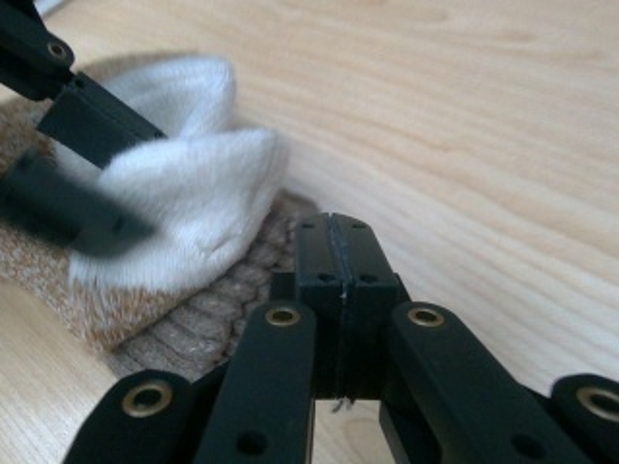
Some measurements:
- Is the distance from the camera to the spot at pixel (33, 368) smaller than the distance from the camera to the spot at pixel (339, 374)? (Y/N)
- N
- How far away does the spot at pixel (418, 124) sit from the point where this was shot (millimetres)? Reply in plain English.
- Estimated at 215mm.
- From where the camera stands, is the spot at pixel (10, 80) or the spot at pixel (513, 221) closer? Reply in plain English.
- Closer: the spot at pixel (10, 80)
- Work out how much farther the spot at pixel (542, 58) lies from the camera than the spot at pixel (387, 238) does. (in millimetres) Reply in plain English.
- That's about 44mm.
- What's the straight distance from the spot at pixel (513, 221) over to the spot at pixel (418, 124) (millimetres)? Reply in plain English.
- That's roughly 67mm.
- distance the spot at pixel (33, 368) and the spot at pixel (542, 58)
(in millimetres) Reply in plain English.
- approx 289mm
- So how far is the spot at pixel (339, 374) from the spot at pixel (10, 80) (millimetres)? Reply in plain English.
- Close to 135mm.
